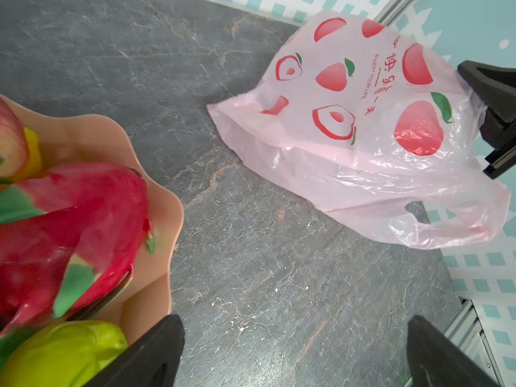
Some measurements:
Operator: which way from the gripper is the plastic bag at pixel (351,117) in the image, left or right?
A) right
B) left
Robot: A
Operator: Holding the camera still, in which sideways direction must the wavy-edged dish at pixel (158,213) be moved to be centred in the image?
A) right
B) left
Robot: A
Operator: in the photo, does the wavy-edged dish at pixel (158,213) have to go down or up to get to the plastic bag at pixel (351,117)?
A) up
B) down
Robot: A
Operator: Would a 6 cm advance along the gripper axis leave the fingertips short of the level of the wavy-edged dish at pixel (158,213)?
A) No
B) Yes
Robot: B
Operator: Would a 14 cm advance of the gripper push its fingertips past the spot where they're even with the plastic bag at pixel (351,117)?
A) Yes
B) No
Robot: B
